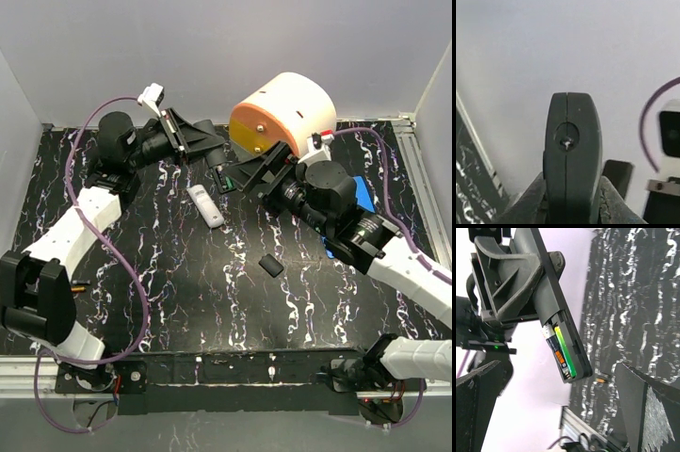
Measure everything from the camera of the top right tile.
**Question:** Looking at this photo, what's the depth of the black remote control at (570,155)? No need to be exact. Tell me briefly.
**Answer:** About 10cm from the camera.

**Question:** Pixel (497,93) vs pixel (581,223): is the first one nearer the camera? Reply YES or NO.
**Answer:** NO.

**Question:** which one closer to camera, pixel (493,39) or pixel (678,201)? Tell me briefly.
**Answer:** Pixel (678,201) is in front.

